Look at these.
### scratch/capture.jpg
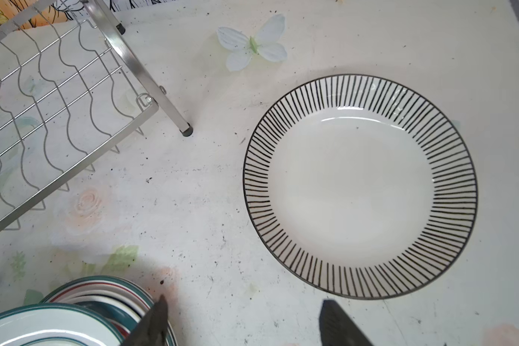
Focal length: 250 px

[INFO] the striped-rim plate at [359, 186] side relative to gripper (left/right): right
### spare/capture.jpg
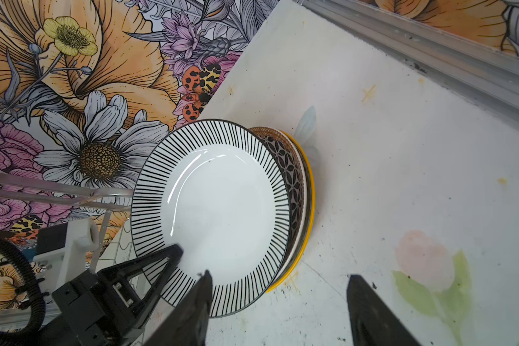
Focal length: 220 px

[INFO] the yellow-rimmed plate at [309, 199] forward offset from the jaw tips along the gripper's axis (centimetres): 13
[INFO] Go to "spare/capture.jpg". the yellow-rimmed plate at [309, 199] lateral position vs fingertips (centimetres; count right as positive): 3
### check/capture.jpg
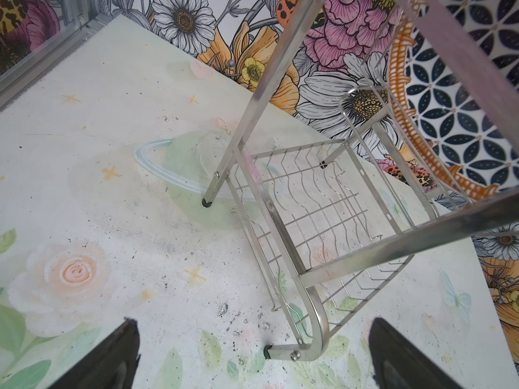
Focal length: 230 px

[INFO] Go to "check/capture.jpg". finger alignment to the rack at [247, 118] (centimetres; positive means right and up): [0, 5]
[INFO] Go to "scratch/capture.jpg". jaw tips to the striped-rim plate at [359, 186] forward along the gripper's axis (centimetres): 16
